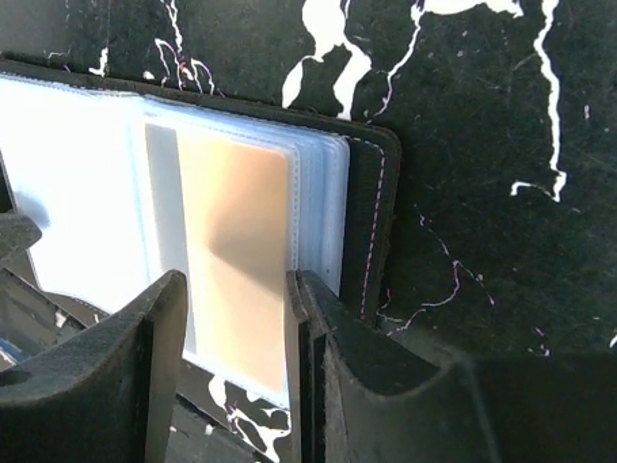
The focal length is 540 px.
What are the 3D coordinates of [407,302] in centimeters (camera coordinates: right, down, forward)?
(2.7, 2.0, 15.1)

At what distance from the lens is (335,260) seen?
0.478 ft

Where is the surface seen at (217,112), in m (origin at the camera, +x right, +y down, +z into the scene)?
(-0.026, -0.033, 0.147)

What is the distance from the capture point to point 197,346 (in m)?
0.19

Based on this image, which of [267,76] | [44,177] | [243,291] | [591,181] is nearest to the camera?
[591,181]

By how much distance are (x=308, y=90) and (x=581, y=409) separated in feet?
0.37

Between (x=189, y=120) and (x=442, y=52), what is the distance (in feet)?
0.23

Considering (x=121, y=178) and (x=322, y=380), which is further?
(x=121, y=178)

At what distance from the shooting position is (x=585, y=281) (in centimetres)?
12.6

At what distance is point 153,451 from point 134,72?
0.11 metres

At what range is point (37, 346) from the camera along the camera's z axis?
0.950ft

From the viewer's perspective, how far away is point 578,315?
0.13m

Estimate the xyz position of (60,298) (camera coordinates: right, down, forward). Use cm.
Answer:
(-11.9, 3.2, 24.7)

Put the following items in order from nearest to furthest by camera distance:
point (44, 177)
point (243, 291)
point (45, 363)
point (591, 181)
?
point (45, 363) < point (591, 181) < point (243, 291) < point (44, 177)

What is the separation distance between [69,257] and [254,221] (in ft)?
0.31

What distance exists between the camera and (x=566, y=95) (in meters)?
0.11

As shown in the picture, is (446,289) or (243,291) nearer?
(446,289)

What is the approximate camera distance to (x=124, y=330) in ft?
0.32

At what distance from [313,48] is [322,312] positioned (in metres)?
0.06

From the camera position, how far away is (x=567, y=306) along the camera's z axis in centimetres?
13.0

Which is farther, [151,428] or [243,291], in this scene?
[243,291]

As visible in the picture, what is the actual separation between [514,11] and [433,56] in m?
0.02

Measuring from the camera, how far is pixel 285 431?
0.679 feet
